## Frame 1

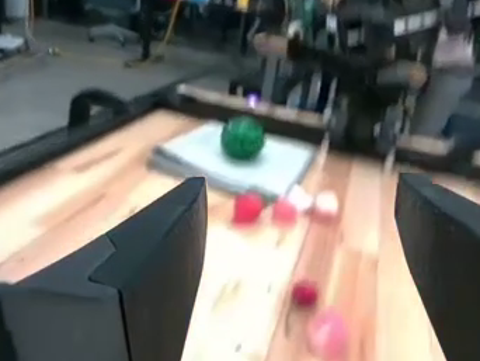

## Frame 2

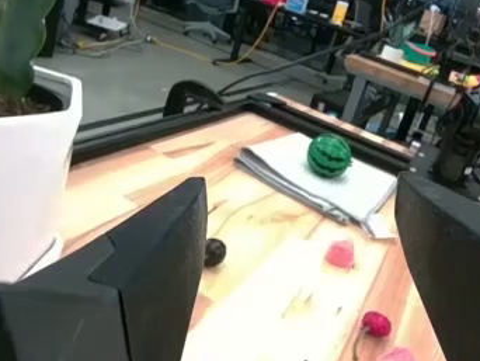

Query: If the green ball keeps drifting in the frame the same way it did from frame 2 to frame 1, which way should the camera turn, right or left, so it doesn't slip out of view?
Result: left
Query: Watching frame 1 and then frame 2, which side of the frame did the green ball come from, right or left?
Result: left
